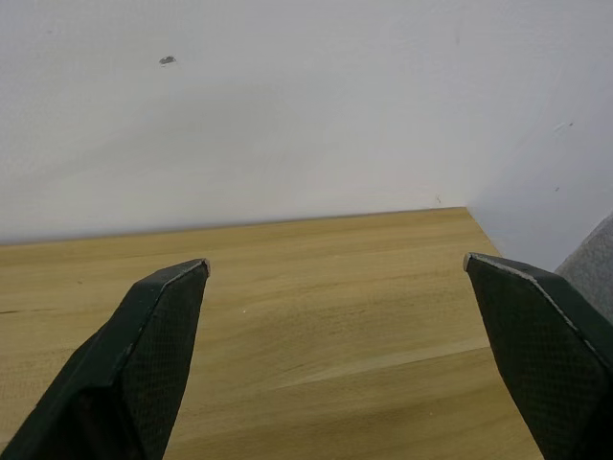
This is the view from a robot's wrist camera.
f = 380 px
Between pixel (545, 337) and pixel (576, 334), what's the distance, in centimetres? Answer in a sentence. They're about 0.9cm apart.
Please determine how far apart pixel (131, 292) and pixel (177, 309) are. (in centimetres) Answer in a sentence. The distance is about 1.0cm.
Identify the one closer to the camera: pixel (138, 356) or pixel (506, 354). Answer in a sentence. The nearer one is pixel (138, 356).
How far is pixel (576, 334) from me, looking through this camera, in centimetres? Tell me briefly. About 6.1cm.
